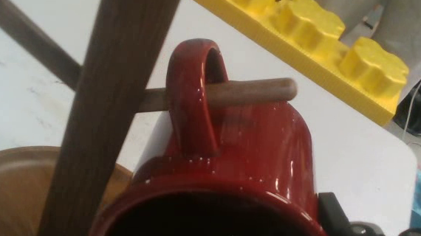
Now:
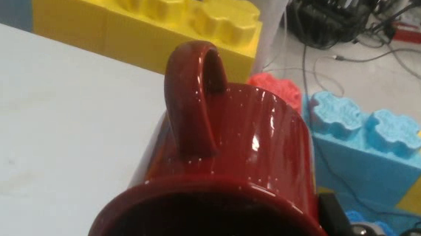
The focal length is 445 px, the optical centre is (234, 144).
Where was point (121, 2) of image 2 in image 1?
[275, 23]
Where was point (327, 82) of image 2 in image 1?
hidden
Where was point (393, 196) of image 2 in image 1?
out of view
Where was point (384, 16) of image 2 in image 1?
out of view
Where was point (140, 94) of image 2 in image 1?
[313, 107]
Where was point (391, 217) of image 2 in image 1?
out of view
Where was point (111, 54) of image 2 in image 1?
hidden
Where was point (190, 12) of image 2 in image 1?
[337, 51]
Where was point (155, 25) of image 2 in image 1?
[303, 53]
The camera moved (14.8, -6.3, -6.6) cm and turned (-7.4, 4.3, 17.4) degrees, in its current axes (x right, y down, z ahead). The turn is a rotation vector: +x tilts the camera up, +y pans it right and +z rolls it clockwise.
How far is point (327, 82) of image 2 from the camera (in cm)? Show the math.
Match in image 1: hidden, so can't triangulate
Depth ≈ 184.8 cm
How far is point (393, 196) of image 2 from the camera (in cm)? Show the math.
Match in image 1: out of view, so can't triangulate
Depth ≈ 112.2 cm
